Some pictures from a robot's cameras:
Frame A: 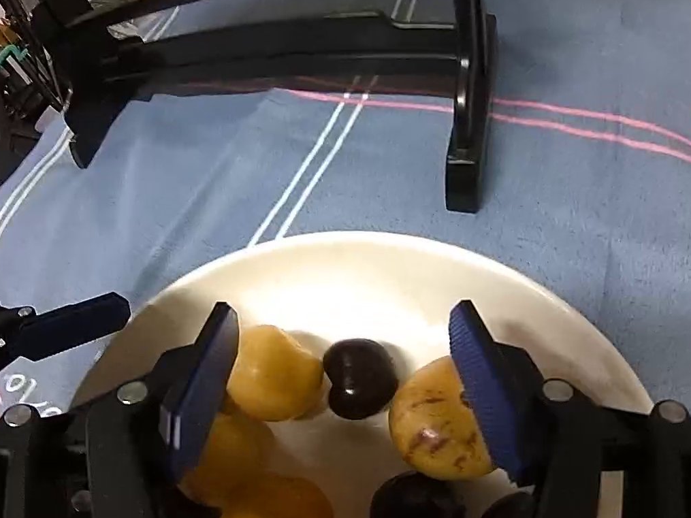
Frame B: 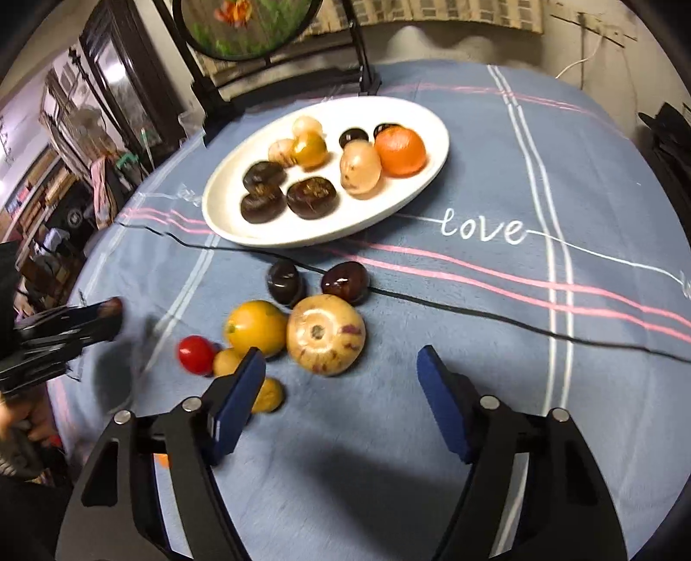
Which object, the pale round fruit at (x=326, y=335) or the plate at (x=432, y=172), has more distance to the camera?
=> Comparing the pale round fruit at (x=326, y=335) with the plate at (x=432, y=172), the object at greater depth is the plate.
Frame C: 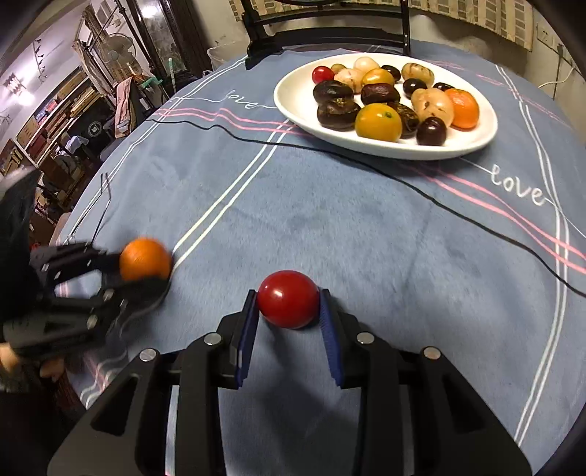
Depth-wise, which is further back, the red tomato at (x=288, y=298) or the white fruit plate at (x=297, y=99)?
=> Between the red tomato at (x=288, y=298) and the white fruit plate at (x=297, y=99), the one lying at greater depth is the white fruit plate.
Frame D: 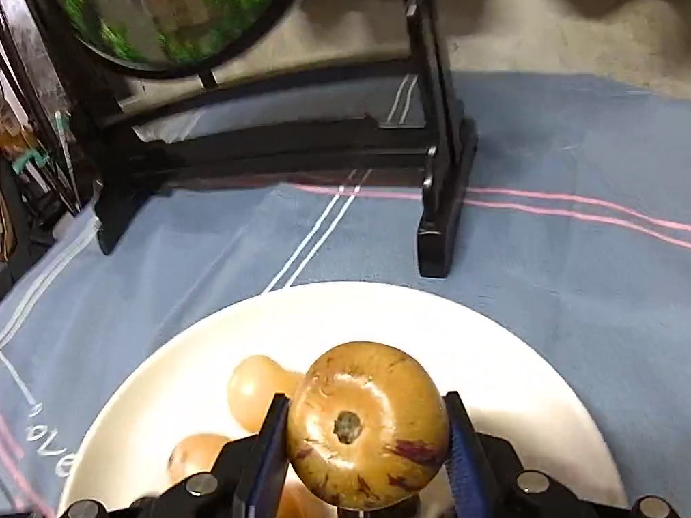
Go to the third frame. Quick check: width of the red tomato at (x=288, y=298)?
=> The red tomato at (x=288, y=298) has a width of 3.2 centimeters.
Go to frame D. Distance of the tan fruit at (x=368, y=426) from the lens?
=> The tan fruit at (x=368, y=426) appears at a camera distance of 9.5 centimeters.
